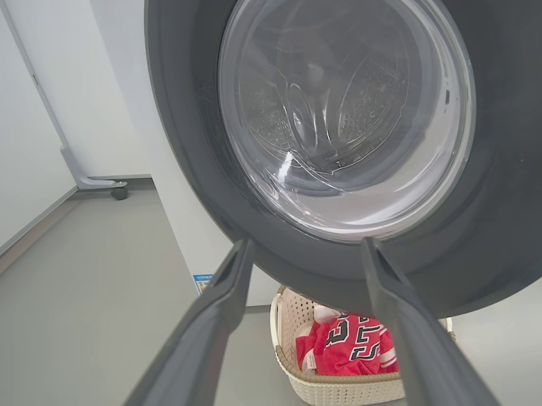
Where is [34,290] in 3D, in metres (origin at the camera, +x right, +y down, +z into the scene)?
(-0.539, 0.200, 0.665)

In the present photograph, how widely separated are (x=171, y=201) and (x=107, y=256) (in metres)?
0.420

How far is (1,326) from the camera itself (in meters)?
0.585

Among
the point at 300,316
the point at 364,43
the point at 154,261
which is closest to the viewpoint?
the point at 364,43

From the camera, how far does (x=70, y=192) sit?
3.378 ft

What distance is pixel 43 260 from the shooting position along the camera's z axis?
748 mm

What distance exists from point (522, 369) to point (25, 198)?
133.0 cm

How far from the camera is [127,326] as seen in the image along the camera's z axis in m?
0.578

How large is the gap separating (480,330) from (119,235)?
3.140ft

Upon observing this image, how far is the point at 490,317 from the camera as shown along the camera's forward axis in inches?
21.99

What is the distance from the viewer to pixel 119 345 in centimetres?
54.4

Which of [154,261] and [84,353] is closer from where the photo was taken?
[84,353]

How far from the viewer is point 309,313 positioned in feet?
1.753

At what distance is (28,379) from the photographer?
49.1 centimetres

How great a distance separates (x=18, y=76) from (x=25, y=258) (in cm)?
51.0

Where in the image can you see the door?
(534, 170)

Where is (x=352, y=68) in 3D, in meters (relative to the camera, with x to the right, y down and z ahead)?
(0.117, -0.191, 0.387)

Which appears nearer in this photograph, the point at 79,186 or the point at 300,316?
the point at 300,316
